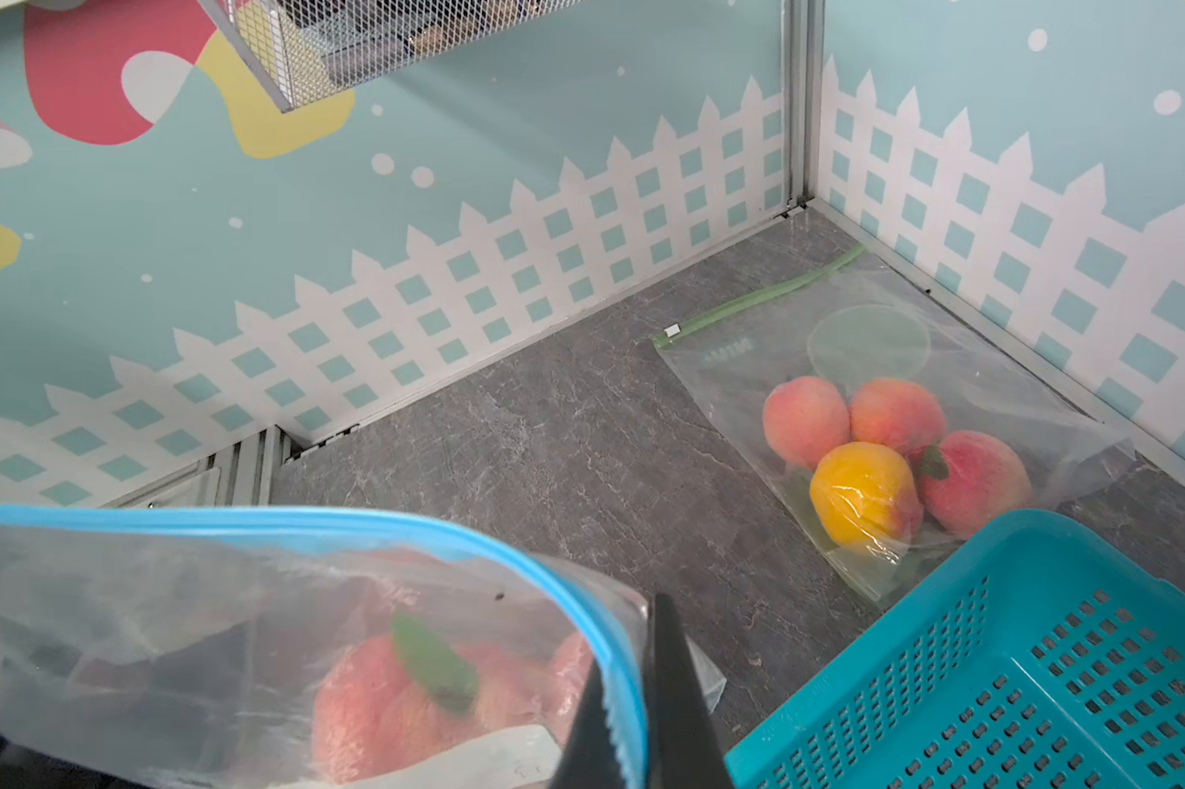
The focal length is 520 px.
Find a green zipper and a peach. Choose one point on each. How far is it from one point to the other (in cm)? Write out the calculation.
Green zipper: at (784, 289), depth: about 59.0 cm
Peach: at (804, 415), depth: about 42.2 cm
Offset in the image plane: about 11.7 cm
Depth offset = 59.0 - 42.2 = 16.8 cm
Straight-line distance = sqrt(offset in the image plane^2 + depth offset^2) = sqrt(11.7^2 + 16.8^2) = 20.5 cm
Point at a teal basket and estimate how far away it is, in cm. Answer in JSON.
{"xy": [1043, 697], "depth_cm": 32.4}
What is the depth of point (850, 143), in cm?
61.8
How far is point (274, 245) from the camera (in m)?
0.507
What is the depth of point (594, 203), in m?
0.626
